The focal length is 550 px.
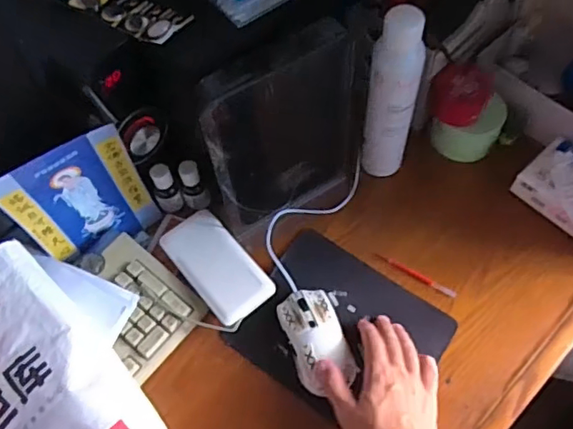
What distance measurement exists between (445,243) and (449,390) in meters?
0.18

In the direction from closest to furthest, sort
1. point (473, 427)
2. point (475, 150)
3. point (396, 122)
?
point (473, 427), point (396, 122), point (475, 150)

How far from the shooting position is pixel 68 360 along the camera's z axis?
54.5 cm

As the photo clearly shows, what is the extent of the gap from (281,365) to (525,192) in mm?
374

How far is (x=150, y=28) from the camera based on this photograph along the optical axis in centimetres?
53.8

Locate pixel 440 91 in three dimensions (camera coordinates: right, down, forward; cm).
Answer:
(19.4, -15.5, 69.2)

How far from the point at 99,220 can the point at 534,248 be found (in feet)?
1.77

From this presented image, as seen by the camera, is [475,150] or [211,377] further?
[475,150]

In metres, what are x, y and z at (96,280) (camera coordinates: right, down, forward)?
(-0.219, 0.077, 0.632)

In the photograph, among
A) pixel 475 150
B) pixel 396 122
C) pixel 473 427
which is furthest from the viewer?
pixel 475 150

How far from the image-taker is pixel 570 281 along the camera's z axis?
2.171ft

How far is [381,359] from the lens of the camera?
22.01 inches

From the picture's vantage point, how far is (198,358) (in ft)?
2.08

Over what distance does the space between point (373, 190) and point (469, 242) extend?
14.1 cm

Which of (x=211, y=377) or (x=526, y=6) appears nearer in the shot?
(x=211, y=377)

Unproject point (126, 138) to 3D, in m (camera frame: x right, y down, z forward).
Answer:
(-0.178, -0.084, 0.606)

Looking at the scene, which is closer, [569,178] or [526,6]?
[569,178]

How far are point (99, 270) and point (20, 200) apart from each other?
127 millimetres

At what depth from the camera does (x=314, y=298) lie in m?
0.64

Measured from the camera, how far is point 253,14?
55.5cm

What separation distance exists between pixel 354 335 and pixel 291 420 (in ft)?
0.38

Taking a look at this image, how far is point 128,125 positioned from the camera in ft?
1.99

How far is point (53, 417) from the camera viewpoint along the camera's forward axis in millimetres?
525
